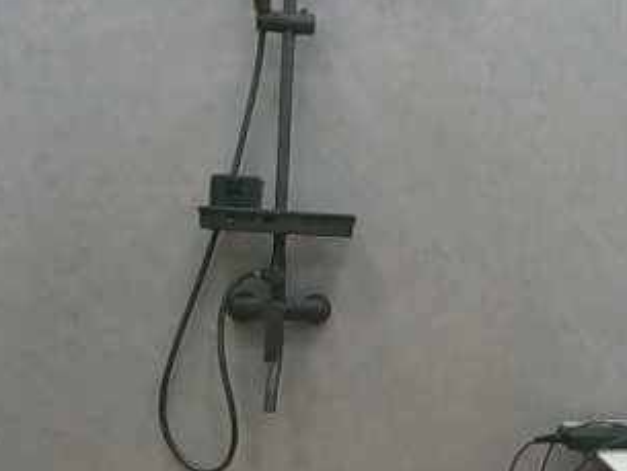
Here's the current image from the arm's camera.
how far is it the spot at (x=297, y=428) to the spot at (x=309, y=278)
I need it in meters. Number only.
0.30

How far is the spot at (x=212, y=321) from me, looking through this camera in meters? Number only.
1.61

Please compute the straight-line distance between the spot at (x=212, y=321) and the spot at (x=237, y=463). I need it in meters. Number only.
0.28

I'm wondering how far the spot at (x=99, y=344) is from the spot at (x=200, y=21). I need it in meters. Number only.
0.64

how far away is the spot at (x=309, y=278) from the camera in this shot
I need it in meters. Number only.
1.60

